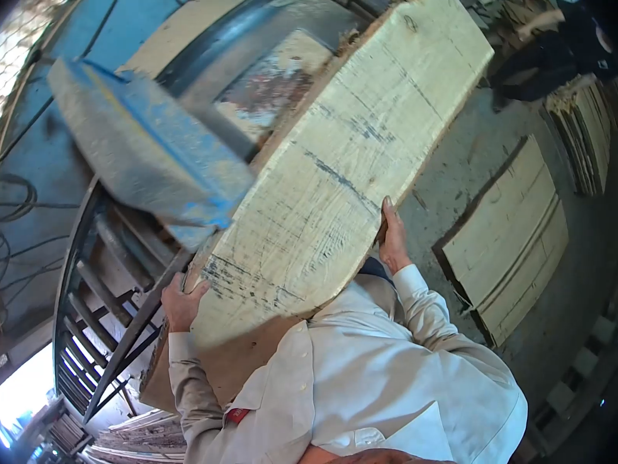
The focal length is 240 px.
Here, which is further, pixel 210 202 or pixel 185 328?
pixel 185 328

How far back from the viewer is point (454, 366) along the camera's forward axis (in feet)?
0.636

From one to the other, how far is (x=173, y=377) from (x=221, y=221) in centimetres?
35.5

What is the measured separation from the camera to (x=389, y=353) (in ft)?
0.866

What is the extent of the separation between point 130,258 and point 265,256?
433 mm

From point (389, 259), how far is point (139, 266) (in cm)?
67.6

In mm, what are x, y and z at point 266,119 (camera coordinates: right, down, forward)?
(-98, -263, 503)

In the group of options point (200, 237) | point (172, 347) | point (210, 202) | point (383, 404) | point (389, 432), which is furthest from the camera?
point (172, 347)

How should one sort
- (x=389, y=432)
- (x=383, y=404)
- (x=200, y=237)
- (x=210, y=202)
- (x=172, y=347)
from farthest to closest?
(x=172, y=347) → (x=200, y=237) → (x=210, y=202) → (x=383, y=404) → (x=389, y=432)

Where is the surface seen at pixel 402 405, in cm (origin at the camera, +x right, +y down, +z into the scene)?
(9.1, 16.4, 16.8)

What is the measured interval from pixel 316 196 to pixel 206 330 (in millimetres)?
430

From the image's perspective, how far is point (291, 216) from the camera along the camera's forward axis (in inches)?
18.31

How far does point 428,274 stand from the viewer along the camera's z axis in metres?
1.493

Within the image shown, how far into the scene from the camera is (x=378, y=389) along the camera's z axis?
19.8 centimetres

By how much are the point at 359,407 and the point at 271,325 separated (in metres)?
0.412

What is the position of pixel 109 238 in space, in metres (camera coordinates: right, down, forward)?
(-0.608, 0.018, 0.532)

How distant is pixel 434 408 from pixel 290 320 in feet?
1.477

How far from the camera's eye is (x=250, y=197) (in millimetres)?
425

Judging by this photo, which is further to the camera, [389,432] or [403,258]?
[403,258]

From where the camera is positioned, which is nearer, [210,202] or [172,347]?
[210,202]

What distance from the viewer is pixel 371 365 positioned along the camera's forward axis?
24.6 cm

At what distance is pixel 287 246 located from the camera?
1.601 feet

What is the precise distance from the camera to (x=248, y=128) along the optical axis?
1.681 ft
